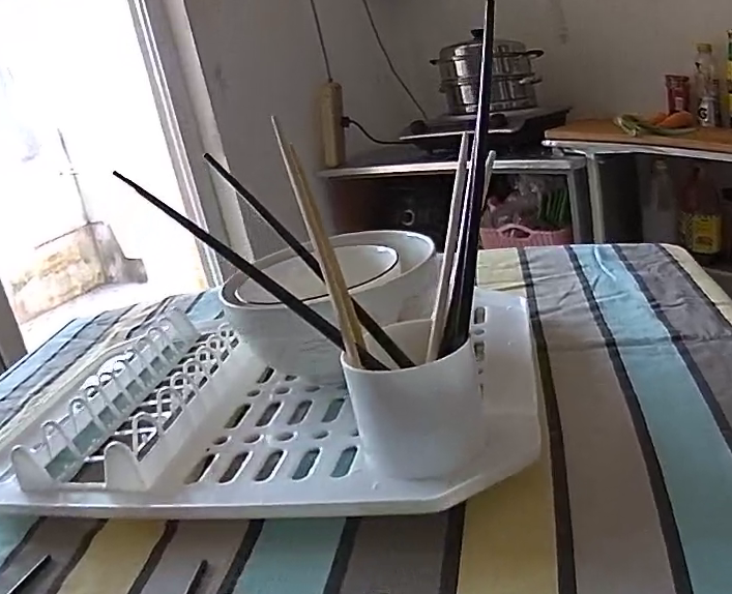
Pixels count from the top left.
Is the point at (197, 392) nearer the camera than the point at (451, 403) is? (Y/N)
N
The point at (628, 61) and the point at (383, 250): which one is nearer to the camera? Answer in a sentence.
Pretty sure it's the point at (383, 250).
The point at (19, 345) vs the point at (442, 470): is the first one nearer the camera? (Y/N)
N
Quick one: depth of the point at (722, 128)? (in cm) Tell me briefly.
132.0cm.
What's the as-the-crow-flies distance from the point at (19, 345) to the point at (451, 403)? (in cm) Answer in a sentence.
My estimate is 123.1cm.
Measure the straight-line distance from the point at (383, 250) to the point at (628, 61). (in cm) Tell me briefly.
Estimated: 142.2cm.
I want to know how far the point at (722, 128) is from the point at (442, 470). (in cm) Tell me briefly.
Looks like 139.7cm.
